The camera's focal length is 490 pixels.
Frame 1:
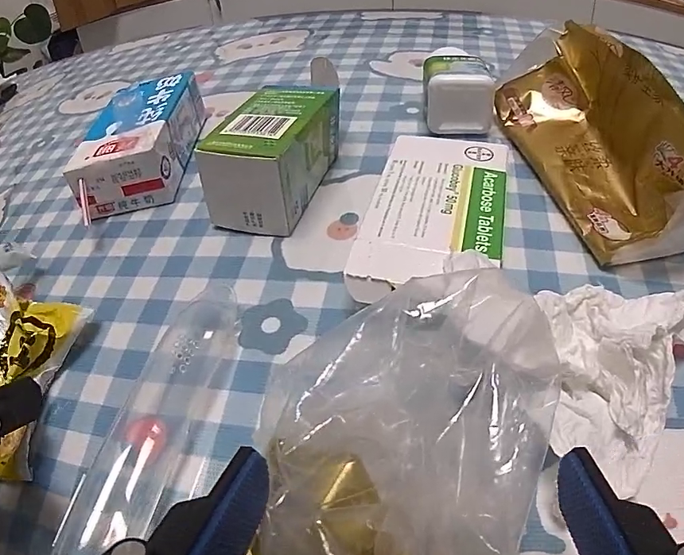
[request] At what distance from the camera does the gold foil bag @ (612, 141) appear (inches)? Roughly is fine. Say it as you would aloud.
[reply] ten inches
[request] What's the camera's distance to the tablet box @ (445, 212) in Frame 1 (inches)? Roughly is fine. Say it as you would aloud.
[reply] eight inches
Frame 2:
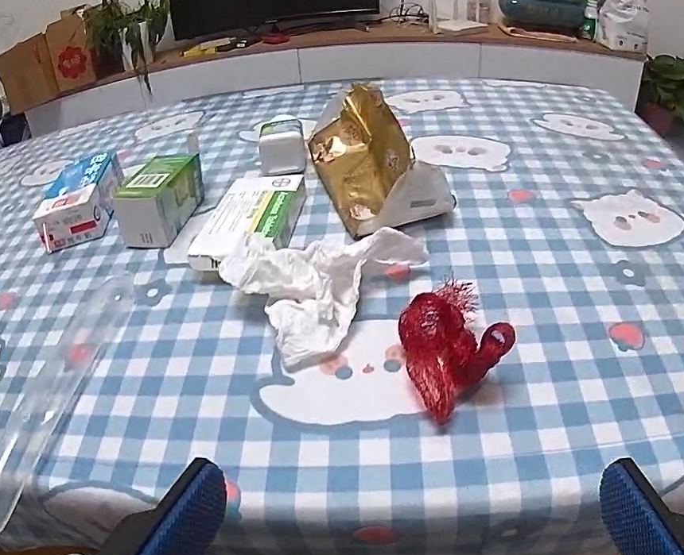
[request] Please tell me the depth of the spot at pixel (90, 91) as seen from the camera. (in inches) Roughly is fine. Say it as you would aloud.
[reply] sixty-one inches
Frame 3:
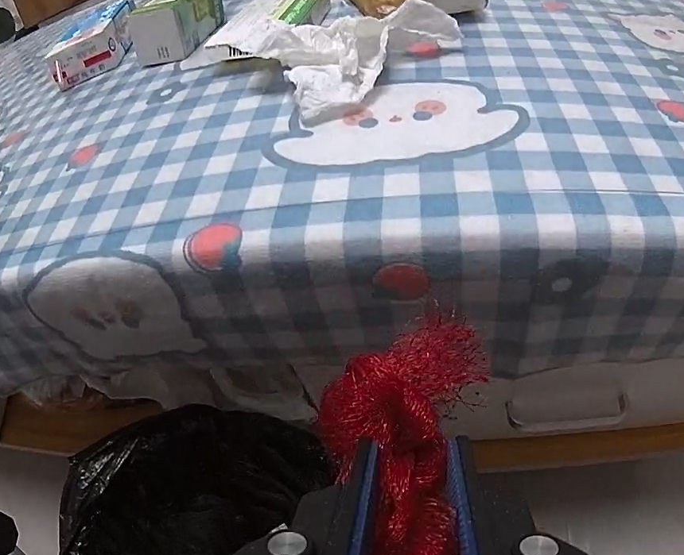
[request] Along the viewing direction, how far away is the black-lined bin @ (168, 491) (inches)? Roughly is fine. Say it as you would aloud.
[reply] sixteen inches
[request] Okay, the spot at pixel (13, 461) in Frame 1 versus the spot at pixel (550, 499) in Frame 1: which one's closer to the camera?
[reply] the spot at pixel (550, 499) in Frame 1
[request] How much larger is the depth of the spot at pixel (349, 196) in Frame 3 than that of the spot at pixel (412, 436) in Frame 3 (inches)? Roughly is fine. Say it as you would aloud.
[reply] three inches
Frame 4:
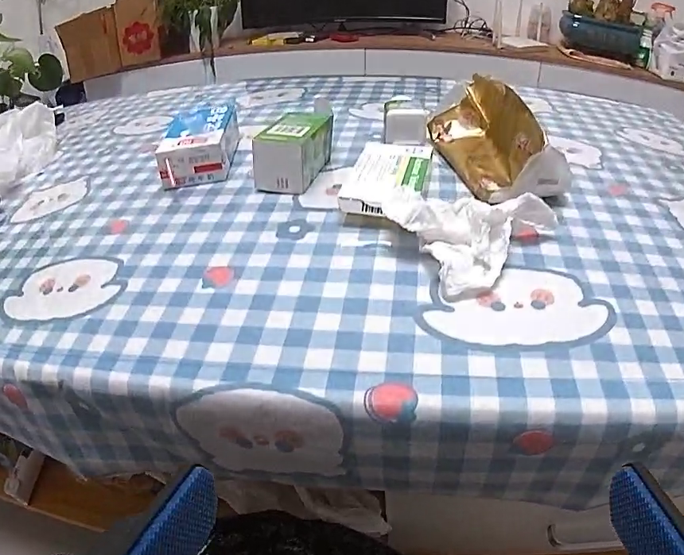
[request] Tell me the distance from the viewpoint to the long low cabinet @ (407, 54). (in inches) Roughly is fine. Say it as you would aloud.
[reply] fifty-eight inches
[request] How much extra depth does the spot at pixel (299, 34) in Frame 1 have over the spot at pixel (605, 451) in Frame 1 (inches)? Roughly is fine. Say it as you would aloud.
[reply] thirteen inches
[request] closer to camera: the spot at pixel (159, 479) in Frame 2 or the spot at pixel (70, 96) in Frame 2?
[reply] the spot at pixel (159, 479) in Frame 2
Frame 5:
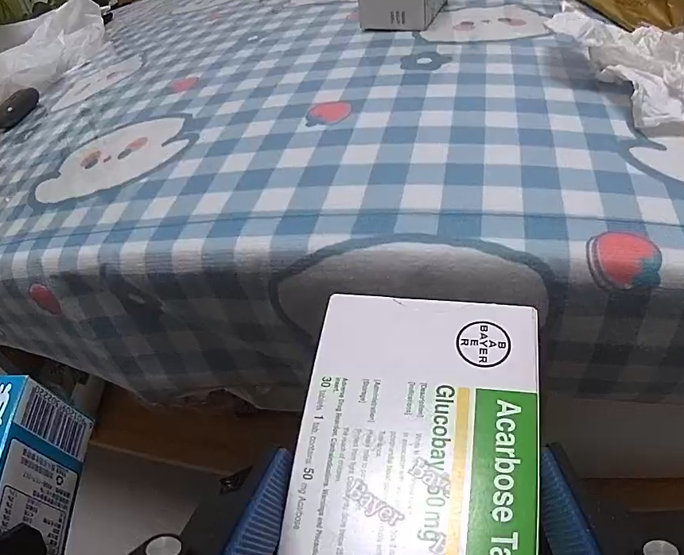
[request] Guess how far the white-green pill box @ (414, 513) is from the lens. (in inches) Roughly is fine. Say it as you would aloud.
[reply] four inches
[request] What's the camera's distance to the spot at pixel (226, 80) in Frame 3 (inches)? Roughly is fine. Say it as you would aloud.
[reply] twelve inches
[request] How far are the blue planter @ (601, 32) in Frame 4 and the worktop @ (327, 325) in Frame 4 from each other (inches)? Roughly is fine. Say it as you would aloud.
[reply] sixty-four inches
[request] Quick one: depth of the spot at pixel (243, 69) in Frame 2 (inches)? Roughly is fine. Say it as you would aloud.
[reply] fifty-nine inches
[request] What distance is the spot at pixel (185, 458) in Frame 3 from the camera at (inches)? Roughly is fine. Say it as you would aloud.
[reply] fifteen inches
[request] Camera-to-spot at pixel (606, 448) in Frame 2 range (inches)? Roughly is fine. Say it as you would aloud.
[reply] eight inches
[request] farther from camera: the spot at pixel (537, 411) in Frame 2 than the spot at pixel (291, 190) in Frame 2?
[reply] nope
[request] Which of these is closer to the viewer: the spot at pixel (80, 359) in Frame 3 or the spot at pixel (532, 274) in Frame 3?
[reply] the spot at pixel (532, 274) in Frame 3
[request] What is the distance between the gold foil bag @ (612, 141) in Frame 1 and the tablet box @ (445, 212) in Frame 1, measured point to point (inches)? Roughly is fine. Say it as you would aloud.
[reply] five inches
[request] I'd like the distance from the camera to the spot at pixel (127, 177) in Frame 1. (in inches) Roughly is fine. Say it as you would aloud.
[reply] ten inches
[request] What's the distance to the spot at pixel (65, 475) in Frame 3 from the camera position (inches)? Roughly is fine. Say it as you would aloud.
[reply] twenty-five inches
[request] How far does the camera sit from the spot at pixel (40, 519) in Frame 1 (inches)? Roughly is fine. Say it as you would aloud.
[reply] six inches
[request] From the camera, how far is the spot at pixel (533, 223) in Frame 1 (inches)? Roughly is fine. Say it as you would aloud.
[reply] nine inches
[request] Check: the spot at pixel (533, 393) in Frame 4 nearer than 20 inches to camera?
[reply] yep
